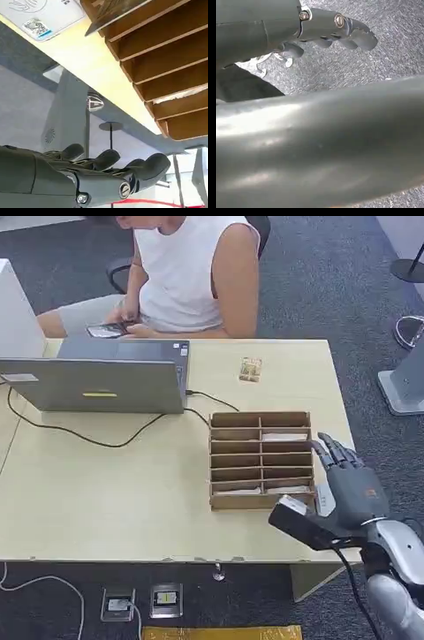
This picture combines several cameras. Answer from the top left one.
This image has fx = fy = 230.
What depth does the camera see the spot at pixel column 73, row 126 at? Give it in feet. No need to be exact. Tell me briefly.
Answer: Depth: 5 ft.
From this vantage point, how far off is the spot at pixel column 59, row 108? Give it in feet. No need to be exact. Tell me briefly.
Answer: Roughly 5 ft from the viewpoint.
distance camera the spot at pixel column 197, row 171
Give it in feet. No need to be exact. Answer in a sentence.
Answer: Its depth is about 11 ft.
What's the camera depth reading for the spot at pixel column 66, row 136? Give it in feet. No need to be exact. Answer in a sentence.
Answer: That's 4 ft.
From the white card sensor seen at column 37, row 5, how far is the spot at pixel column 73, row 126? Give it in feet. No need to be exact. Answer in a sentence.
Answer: My estimate is 4 ft.
